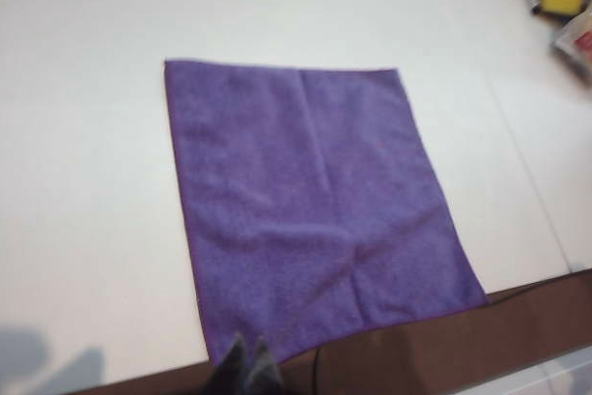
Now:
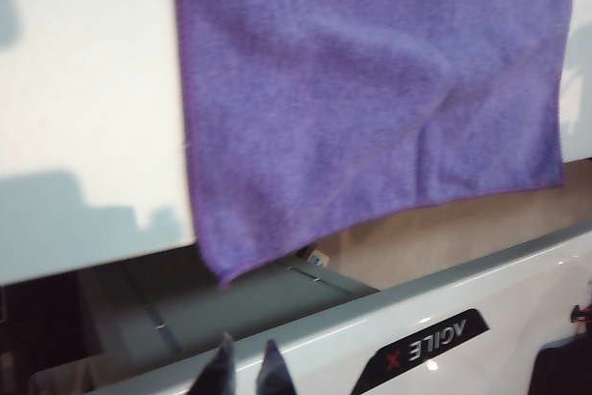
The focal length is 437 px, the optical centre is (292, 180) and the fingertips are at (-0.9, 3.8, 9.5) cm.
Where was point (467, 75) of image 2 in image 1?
[364, 238]
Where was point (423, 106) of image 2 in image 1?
[338, 259]
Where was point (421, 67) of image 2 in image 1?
[329, 238]
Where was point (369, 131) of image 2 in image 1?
[306, 278]
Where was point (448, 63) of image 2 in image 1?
[348, 233]
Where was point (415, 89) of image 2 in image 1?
[330, 250]
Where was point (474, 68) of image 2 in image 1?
[368, 233]
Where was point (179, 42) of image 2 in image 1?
[189, 250]
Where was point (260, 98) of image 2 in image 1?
[236, 269]
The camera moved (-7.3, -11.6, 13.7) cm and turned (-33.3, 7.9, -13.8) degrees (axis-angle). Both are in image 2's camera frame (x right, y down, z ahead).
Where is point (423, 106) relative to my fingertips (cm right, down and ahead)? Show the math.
In image 1: (338, 259)
Lens distortion: small
Corrected for the turn = (338, 259) rotated by (33.3, -7.9, 13.8) degrees = (289, -2)
Disparity in x = 289 - 423 = -134 px
Pixels from centre = 289 - 292 = -3 px
Depth = (focal length × move right - pixels from centre × move ahead) / disparity = (437 × (-7.3) - (-3) × 13.7) / (-134) = (-3190.1 - (-41.1)) / (-134) = -3149 / (-134) = 23.5 cm
Right of the camera = (x - centre x) × depth / focal length = (423 - 292) × 23.5 / 437 = 7.0 cm
Down from the camera = (y - centre y) × depth / focal length = (106 - 180) × 23.5 / 437 = -4.0 cm
Offset = (right, down, depth) - fingertips = (7.0, -4.0, 23.5) - (-0.9, 3.8, 9.5) = (7.9, -7.8, 14.0) cm
Between the fingers? no
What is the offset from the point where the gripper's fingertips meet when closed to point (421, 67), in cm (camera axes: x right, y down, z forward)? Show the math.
In image 1: (329, 238)
Lens distortion: small
Corrected for the turn = (329, 238) rotated by (33.3, -7.9, 13.8) degrees = (285, -28)
Disparity in x = 285 - 421 = -136 px
Pixels from centre = 285 - 292 = -7 px
Depth = (focal length × move right - pixels from centre × move ahead) / disparity = (437 × (-7.3) - (-7) × 13.7) / (-136) = (-3190.1 - (-95.9)) / (-136) = -3094.2 / (-136) = 22.8 cm
Right of the camera = (x - centre x) × depth / focal length = (421 - 292) × 22.8 / 437 = 6.7 cm
Down from the camera = (y - centre y) × depth / focal length = (67 - 180) × 22.8 / 437 = -5.9 cm
Offset = (right, down, depth) - fingertips = (6.7, -5.9, 22.8) - (-0.9, 3.8, 9.5) = (7.6, -9.7, 13.3) cm
Between the fingers? no
